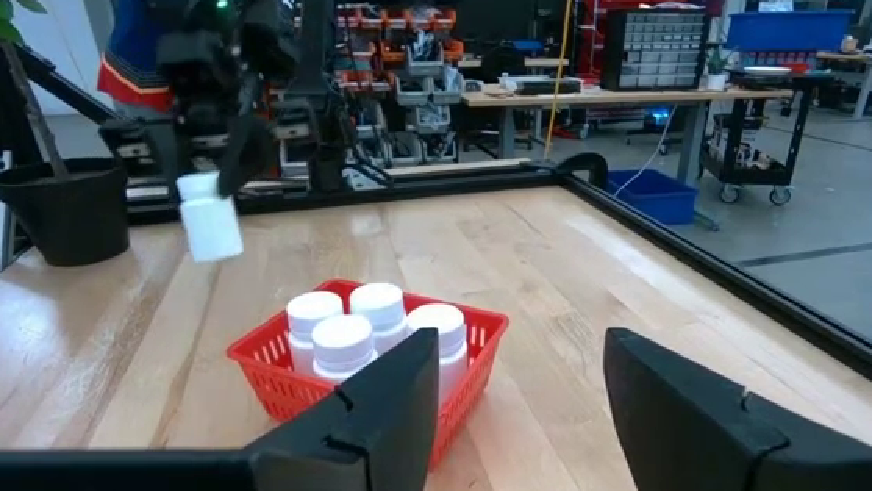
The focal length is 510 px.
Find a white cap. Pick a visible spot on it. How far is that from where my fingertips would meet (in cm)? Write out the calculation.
Where the fingertips would meet: at (518, 346), depth ≈ 10.9 cm
White cap: at (318, 305), depth ≈ 33.0 cm
Forward = object depth - fingertip depth = 33.0 - 10.9 = 22.1 cm
Right of the fingertips ≈ -11.0 cm
Down from the fingertips ≈ 1.1 cm
Total distance = √(forward² + right² + down²) = √(22.1² + (-11.0)² + 1.1²) = 24.7 cm
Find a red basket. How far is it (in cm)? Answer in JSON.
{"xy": [289, 391], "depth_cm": 30.2}
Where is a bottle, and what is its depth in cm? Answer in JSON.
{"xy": [377, 297], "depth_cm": 34.1}
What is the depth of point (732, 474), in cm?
6.2
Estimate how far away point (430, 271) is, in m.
0.534
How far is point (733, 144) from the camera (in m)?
3.119
